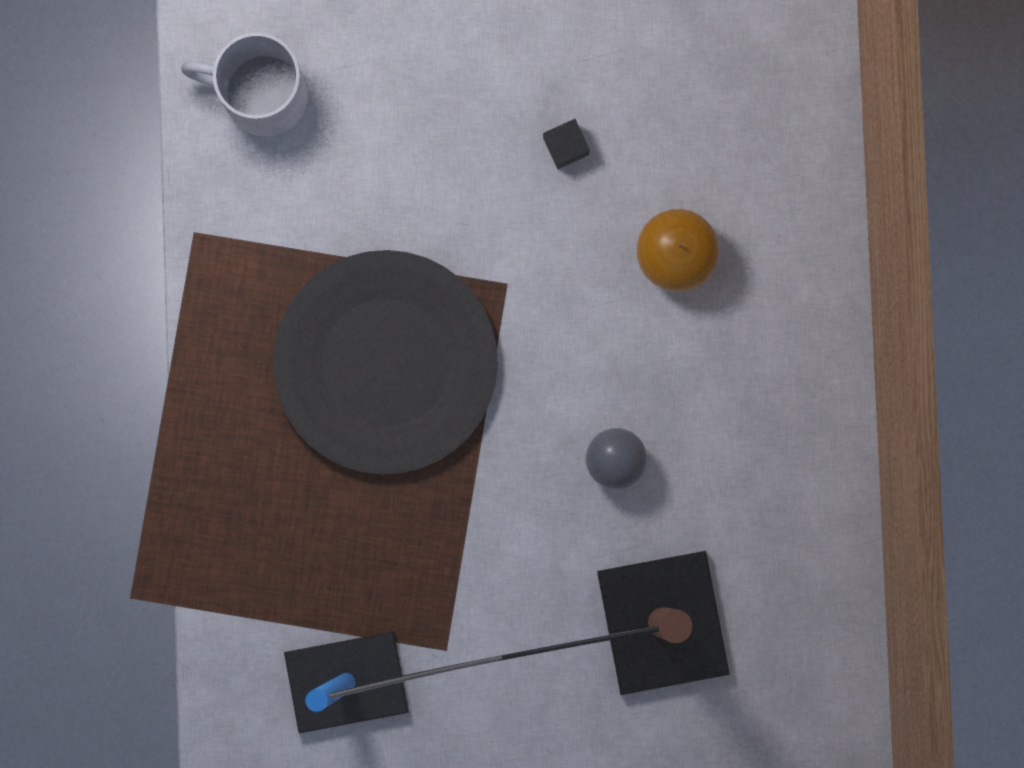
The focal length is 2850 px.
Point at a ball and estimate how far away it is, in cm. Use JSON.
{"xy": [616, 458], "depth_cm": 268.2}
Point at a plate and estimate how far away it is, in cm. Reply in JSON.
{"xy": [385, 362], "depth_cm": 274.3}
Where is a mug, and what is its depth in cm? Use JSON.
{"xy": [256, 83], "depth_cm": 276.2}
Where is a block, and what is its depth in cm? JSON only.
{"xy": [566, 143], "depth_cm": 272.8}
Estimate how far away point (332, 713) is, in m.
2.71
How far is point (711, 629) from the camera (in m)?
2.71
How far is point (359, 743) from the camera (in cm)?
272.2
